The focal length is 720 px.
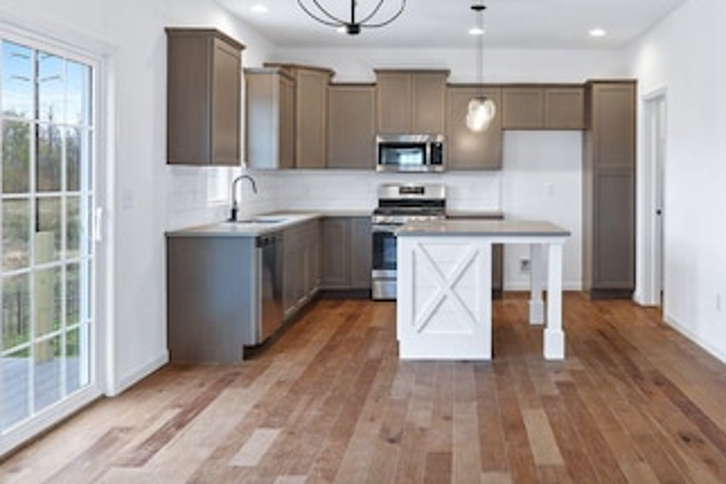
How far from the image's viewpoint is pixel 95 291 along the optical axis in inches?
175

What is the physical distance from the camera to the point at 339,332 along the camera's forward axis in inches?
244

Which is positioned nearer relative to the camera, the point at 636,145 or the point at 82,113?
the point at 82,113

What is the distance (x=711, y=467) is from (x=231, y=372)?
3076 mm

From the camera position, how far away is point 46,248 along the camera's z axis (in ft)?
13.1

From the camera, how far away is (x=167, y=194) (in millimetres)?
5252

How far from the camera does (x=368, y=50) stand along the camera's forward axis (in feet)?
25.9

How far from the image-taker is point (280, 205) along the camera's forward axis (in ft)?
26.5

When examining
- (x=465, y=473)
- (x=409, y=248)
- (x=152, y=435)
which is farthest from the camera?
(x=409, y=248)

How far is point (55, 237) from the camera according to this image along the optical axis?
408cm

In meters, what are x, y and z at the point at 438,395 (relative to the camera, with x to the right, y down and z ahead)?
(0.47, 0.91, 4.37)

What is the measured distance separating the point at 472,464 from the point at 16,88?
9.12 ft

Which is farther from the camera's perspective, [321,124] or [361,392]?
[321,124]

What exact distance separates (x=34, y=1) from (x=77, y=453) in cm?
216

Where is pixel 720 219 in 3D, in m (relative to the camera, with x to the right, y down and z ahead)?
(2.56, -0.16, 4.82)

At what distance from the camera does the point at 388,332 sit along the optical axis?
613 cm

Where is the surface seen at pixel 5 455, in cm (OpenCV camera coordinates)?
(-160, 96, 366)

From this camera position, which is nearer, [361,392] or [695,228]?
[361,392]

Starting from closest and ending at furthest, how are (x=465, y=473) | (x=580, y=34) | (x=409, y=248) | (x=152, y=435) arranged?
(x=465, y=473) < (x=152, y=435) < (x=409, y=248) < (x=580, y=34)

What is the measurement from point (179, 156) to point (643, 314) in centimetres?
430

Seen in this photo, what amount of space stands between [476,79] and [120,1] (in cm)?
432

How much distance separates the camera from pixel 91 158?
4.37 m

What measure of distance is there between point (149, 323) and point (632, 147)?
15.8 feet
